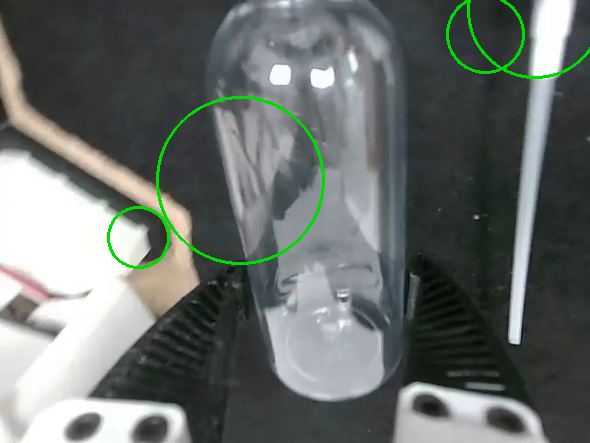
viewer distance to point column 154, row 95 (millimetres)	141
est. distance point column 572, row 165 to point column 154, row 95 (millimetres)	128
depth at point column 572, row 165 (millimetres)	114
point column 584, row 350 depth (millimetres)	141
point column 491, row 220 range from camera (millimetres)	127
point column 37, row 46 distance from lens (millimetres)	143
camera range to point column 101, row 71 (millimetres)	142
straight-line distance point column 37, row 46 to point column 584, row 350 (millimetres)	213
